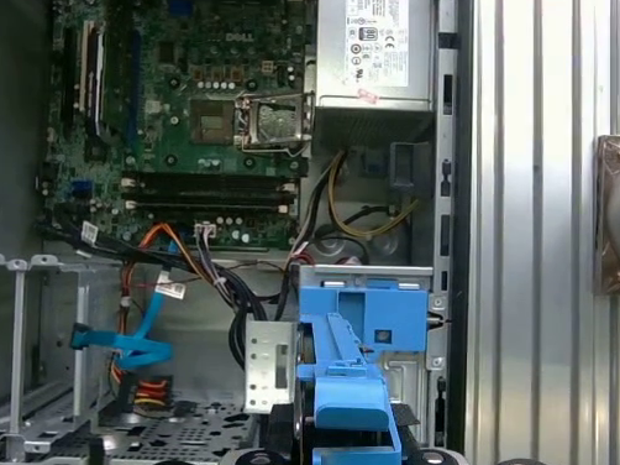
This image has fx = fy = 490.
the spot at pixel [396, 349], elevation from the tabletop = 17.1 centimeters
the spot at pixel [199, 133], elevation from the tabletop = 1.8 centimeters
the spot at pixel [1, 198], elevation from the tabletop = 8.4 centimeters
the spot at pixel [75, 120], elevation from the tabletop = 1.5 centimeters
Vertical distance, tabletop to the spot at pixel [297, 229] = 2.0 centimeters
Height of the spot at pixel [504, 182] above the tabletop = 0.0 centimeters
